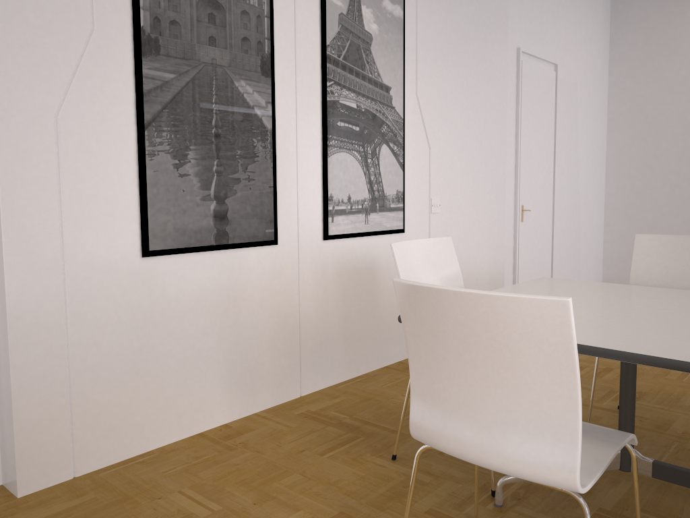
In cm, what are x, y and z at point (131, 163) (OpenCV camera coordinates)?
(-91, -35, 255)

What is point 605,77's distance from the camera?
7189 mm

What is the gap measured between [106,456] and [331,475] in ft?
3.17

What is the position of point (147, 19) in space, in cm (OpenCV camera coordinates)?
(-84, -97, 255)

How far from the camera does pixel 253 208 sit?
3043 mm

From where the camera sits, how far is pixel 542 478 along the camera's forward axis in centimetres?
140

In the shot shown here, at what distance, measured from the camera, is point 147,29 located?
8.39 feet

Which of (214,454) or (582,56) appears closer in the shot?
(214,454)

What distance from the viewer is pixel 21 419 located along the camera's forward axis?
228 cm

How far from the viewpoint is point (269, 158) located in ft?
10.2

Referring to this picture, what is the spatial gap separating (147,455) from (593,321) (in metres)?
1.95

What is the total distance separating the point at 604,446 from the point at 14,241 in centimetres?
210

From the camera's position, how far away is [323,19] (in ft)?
11.0

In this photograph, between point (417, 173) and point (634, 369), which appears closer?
point (634, 369)

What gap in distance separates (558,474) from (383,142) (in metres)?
2.70

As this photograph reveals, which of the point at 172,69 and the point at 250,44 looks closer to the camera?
the point at 172,69

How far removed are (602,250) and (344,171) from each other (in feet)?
16.6

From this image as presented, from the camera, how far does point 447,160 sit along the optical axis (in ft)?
14.4

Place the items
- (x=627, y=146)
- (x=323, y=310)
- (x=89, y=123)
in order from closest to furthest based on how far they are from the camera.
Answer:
(x=89, y=123)
(x=323, y=310)
(x=627, y=146)

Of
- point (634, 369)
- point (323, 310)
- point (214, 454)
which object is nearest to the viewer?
point (634, 369)

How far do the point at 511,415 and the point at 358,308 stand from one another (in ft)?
7.58

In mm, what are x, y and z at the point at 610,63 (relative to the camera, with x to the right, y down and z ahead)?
(3214, -2213, 7242)

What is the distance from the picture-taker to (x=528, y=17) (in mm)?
5599
